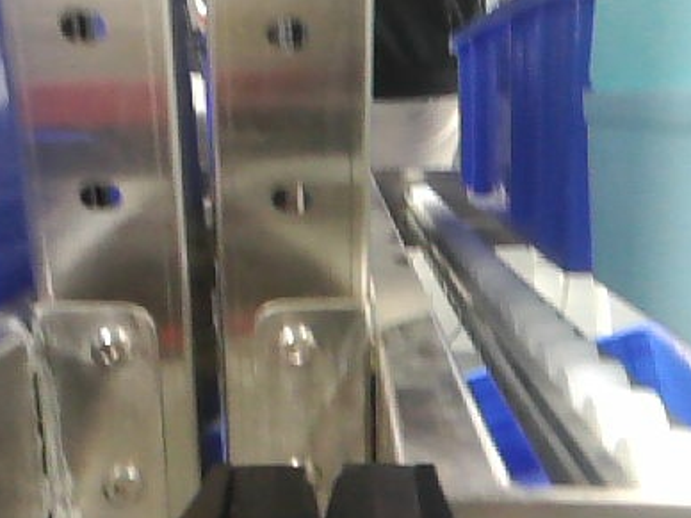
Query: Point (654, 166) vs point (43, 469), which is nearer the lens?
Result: point (43, 469)
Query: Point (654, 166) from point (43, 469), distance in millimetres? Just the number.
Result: 262
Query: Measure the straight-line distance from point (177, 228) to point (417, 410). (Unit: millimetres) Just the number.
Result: 95
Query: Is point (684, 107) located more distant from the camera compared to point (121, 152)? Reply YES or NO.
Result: YES.
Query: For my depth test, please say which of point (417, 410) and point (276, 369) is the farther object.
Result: point (276, 369)
